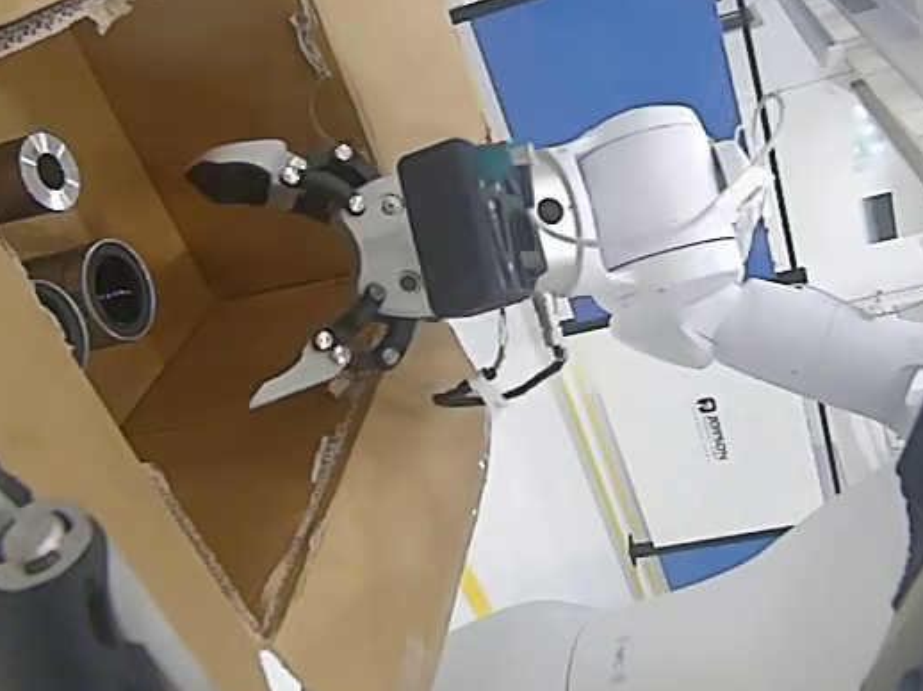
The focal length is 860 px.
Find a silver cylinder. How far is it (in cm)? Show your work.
Location: (104, 276)
Edge pixels: (81, 248), (110, 342)
Span in pixels = √((110 - 81)² + (342 - 248)²) = 98 px
Real span ≈ 4.5 cm
Distance = focal length · real span / span in pixels = 860 · 4.5 / 98 = 39.5 cm
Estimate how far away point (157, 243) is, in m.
0.553
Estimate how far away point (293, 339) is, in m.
0.524
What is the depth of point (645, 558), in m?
4.009
